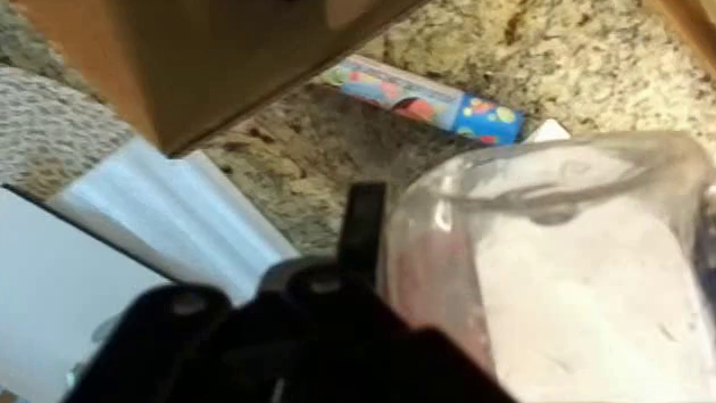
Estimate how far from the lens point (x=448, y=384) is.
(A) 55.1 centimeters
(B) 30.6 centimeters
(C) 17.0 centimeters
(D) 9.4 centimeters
D

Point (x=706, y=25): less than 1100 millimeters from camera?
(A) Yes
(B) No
A

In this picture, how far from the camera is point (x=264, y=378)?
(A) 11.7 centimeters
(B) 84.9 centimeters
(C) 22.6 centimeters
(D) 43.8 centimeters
A

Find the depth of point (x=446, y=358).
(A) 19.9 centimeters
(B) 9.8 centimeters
B

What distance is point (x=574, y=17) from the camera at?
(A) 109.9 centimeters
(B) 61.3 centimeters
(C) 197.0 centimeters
B

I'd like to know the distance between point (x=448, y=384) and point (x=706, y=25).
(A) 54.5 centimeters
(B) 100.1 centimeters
A

